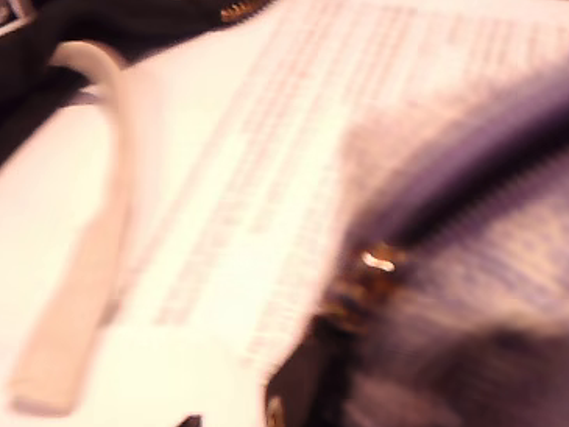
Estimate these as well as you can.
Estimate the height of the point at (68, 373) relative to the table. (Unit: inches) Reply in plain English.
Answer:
It's 0.0 inches up.
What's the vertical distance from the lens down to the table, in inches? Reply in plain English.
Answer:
It's 5.6 inches up.
